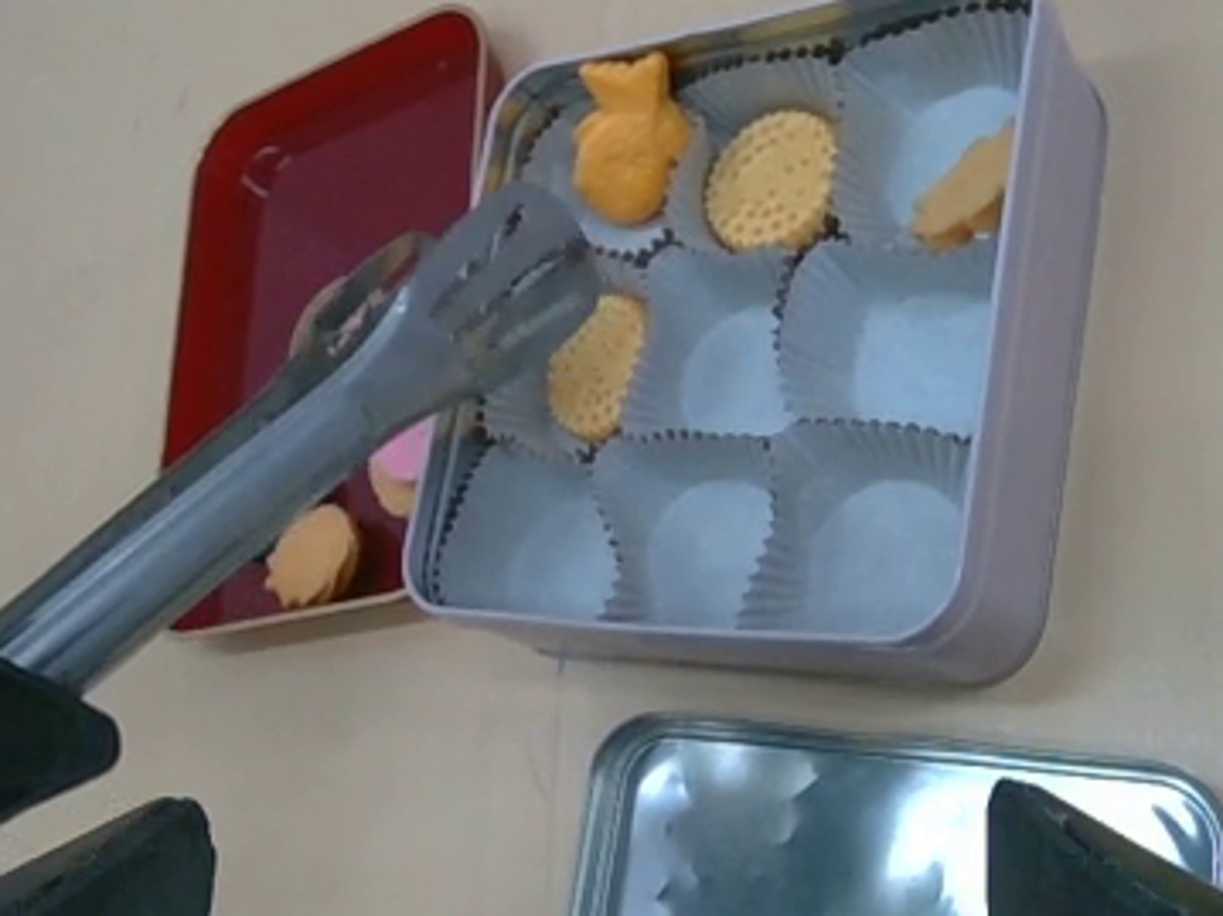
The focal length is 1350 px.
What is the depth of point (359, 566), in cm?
49.9
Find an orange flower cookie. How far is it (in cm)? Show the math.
Pixel: (628, 141)
Endpoints: (627, 223), (638, 60)
Apparent span = √((638 − 627)² + (223 − 60)²) = 163 px
Physical span ≈ 5.0 cm
Distance = focal length × physical span / apparent span = 1350 × 5.0 / 163 = 41.4 cm
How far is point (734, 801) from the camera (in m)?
0.40
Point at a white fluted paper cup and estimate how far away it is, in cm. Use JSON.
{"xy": [887, 321], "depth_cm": 39.0}
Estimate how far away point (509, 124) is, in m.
0.44
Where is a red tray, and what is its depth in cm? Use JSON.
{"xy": [349, 158], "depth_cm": 56.4}
